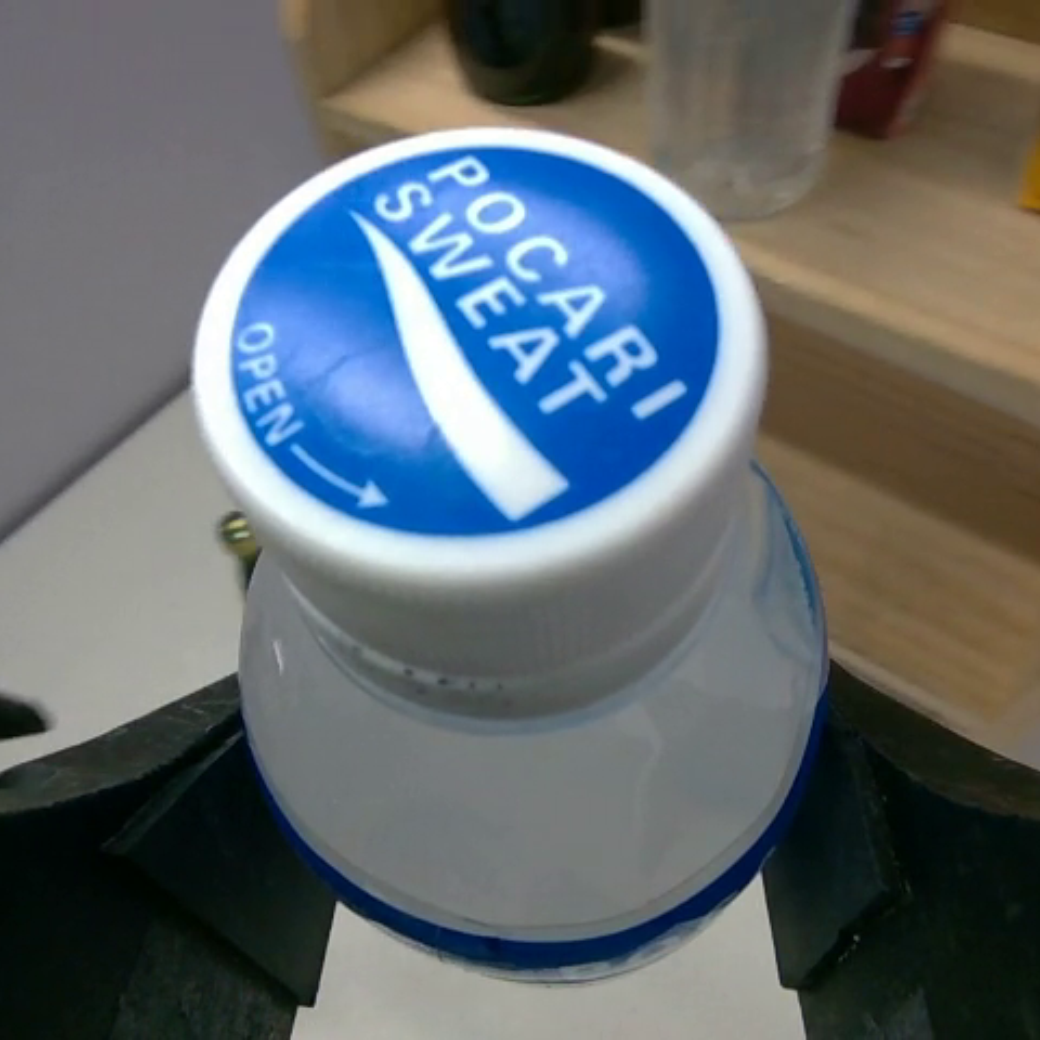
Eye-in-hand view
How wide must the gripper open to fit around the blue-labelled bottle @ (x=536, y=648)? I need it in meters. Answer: Close to 0.061 meters.
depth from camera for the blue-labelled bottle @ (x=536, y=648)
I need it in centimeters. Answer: The camera is 6.2 centimeters from the blue-labelled bottle @ (x=536, y=648).
